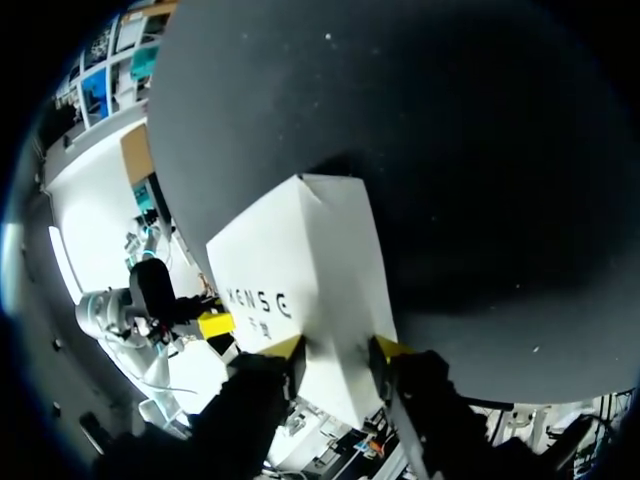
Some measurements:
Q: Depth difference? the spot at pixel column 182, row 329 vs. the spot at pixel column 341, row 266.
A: approximately 0.091 meters
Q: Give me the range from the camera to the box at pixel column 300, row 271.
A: approximately 0.091 meters
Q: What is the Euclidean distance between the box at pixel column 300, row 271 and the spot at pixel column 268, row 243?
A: approximately 0.026 meters
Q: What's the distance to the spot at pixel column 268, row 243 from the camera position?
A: approximately 0.103 meters
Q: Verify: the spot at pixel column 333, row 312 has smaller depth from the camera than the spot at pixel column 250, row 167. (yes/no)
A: yes
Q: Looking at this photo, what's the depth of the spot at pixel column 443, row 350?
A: approximately 0.130 meters
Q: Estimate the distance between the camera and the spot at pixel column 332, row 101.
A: approximately 0.083 meters
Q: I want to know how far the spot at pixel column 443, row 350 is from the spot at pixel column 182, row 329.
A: approximately 0.260 meters
